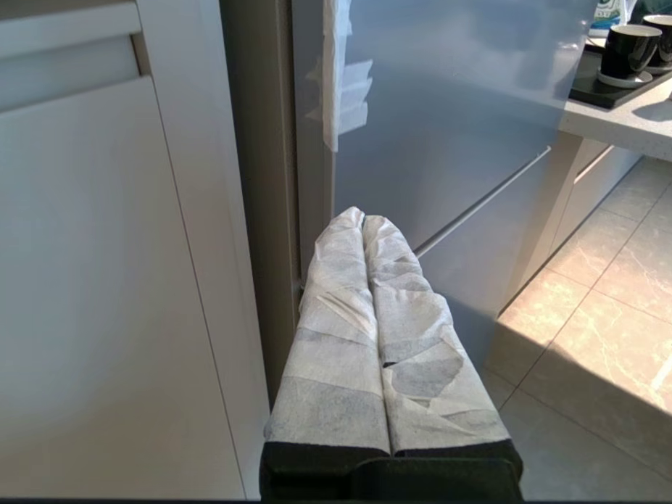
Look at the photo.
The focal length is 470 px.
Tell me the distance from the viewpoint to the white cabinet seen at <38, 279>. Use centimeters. It's 35.0 centimeters away.
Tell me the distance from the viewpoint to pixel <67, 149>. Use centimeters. It's 32.7 centimeters away.
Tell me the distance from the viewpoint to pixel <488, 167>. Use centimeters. It's 69.5 centimeters away.
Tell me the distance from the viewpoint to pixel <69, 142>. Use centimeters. It's 32.6 centimeters away.
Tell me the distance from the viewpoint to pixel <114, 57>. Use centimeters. It's 33.4 centimeters away.
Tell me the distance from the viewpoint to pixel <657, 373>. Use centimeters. It's 148.2 centimeters away.
